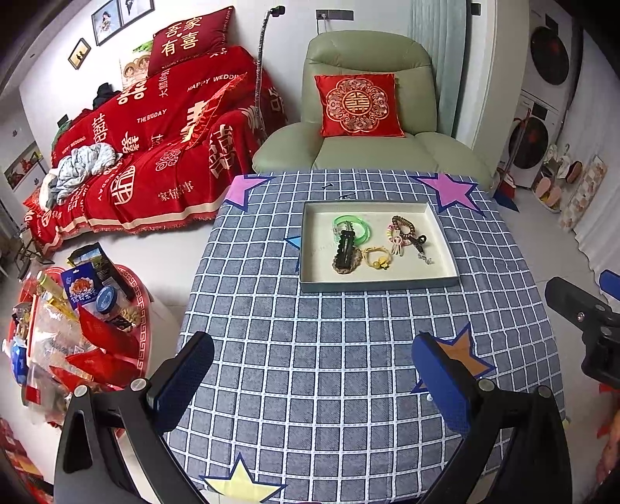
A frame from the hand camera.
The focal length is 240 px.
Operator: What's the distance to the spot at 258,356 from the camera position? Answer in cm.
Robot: 35.2 cm.
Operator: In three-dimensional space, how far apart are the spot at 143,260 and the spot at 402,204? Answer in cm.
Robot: 146.9 cm.
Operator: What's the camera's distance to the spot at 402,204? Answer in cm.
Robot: 50.3 cm.
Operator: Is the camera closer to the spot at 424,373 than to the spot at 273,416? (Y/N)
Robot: Y.
